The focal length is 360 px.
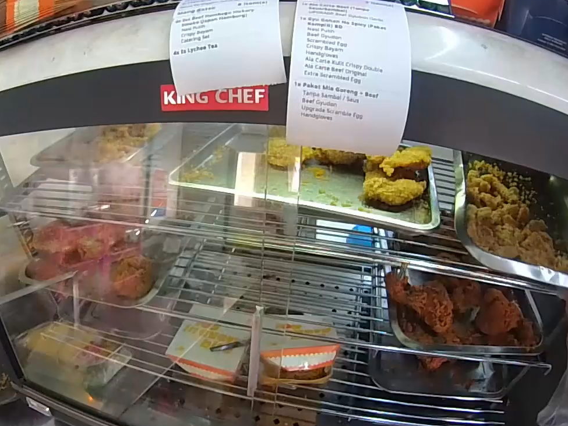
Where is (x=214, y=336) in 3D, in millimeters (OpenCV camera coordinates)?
(-98, 179, 489)

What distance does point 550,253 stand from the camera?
11.93 inches

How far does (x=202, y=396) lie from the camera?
1.676 feet

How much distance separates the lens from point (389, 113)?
223 mm

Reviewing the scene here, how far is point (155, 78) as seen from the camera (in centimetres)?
24.3

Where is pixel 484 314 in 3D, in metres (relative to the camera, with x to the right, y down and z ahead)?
(0.278, 0.124, 0.416)

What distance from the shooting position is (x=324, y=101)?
22.3 centimetres

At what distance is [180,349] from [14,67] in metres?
0.418

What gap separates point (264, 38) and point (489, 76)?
0.157 meters

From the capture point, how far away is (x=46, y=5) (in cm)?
24.3

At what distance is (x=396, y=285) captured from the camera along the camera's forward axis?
0.435 metres

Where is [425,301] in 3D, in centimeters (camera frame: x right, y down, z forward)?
(18.3, 10.5, 42.0)

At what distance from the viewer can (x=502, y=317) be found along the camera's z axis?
40.3cm

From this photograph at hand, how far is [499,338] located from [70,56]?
581 millimetres

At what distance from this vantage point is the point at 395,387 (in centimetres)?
48.3
